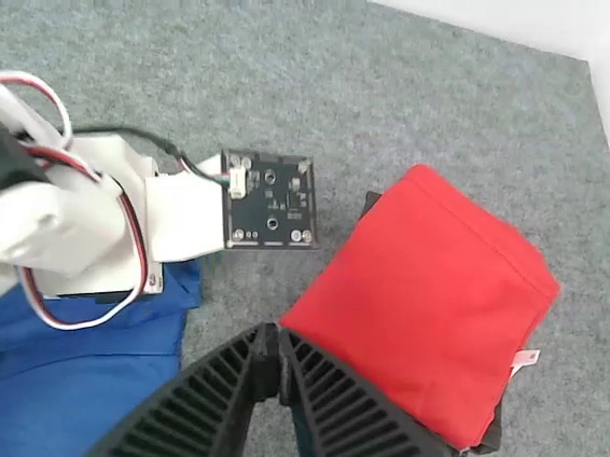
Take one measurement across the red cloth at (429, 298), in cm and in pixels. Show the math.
Actual span ≈ 13.2 cm
Edges: (348, 241), (512, 357)
Span in pixels = √((512 − 348)² + (357 − 241)²) = 201 px
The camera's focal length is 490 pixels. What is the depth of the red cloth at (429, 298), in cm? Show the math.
Depth = focal length × actual span / span in pixels = 490 × 13.2 / 201 = 32.2 cm
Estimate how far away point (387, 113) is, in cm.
44.7
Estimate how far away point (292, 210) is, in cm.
20.4
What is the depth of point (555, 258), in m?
0.444
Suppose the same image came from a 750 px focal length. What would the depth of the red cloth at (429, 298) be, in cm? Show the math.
Depth = focal length × actual span / span in pixels = 750 × 13.2 / 201 = 49.3 cm
